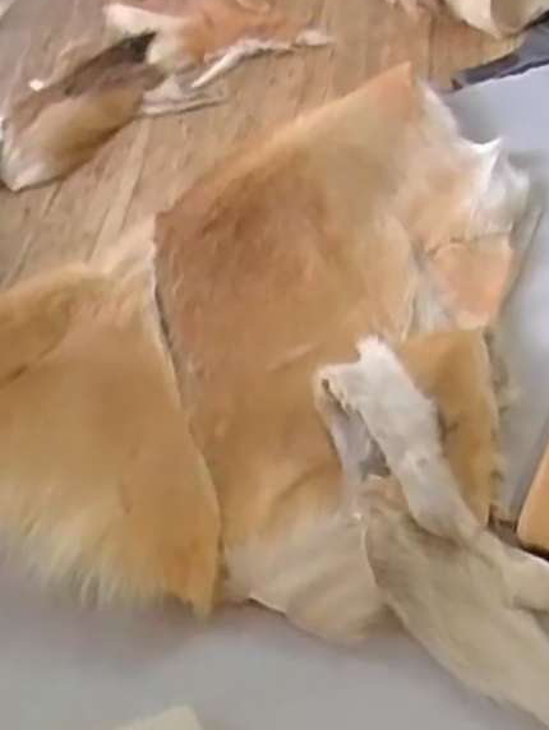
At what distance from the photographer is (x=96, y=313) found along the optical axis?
52.1 centimetres

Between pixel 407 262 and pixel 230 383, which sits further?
pixel 407 262

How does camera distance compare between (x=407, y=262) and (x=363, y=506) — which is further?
(x=407, y=262)

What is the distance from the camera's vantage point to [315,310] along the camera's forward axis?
51.6cm

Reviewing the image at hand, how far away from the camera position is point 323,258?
0.537m

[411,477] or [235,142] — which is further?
[235,142]

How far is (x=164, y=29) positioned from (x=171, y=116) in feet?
0.329

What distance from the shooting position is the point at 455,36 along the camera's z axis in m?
0.676

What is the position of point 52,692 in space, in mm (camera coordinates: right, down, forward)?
(-89, 132, 418)

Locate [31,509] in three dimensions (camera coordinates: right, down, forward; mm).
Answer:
(-111, 66, 465)

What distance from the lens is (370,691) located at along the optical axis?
40.4 cm

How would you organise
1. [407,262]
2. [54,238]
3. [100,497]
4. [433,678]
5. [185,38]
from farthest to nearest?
1. [185,38]
2. [54,238]
3. [407,262]
4. [100,497]
5. [433,678]

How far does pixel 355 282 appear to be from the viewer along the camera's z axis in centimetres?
53.0

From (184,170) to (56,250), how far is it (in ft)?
0.321

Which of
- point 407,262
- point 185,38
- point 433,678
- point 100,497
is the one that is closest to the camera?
point 433,678

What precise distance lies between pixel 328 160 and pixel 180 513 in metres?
0.230

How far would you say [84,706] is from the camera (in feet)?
1.357

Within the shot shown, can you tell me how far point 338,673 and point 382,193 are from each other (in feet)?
0.909

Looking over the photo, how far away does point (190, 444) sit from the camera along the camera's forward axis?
1.541 feet

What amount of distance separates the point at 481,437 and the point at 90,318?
0.693 feet

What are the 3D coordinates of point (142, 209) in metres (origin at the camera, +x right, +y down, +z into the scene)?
(-0.083, -0.098, 0.618)

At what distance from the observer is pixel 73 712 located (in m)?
0.413

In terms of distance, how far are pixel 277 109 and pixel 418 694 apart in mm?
408
